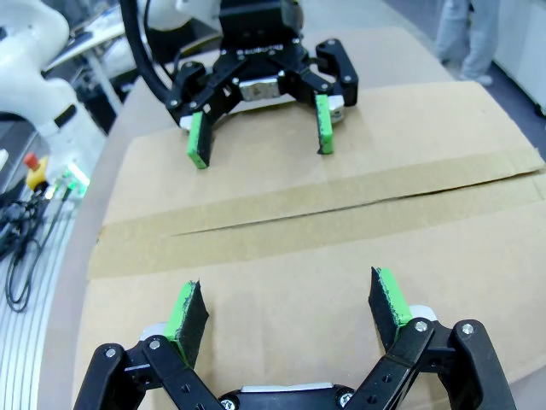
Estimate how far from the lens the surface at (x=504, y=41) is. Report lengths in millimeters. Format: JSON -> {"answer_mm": 1389}
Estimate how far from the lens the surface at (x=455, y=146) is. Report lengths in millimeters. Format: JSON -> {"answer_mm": 190}
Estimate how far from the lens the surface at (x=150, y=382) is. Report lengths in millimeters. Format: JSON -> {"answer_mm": 90}
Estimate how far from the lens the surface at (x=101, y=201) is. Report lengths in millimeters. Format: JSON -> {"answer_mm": 386}
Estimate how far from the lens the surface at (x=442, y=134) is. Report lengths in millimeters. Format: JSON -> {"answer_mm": 199}
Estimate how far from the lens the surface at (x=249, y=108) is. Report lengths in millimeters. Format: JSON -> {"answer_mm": 257}
